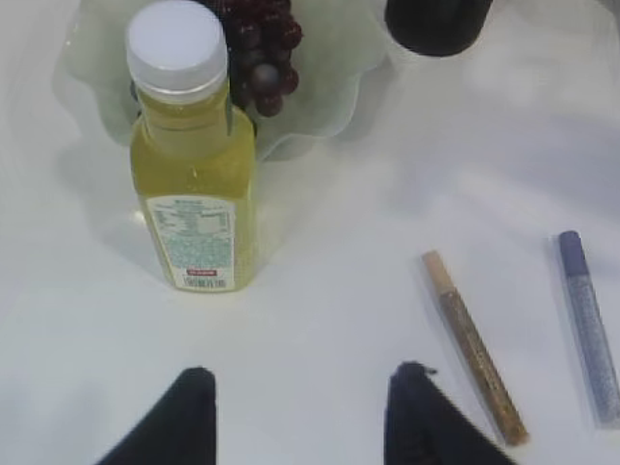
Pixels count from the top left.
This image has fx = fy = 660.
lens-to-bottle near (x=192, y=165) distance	30.9 cm
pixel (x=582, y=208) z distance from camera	47.8 cm
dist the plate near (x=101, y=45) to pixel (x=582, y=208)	36.0 cm
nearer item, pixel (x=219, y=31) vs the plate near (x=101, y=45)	pixel (x=219, y=31)
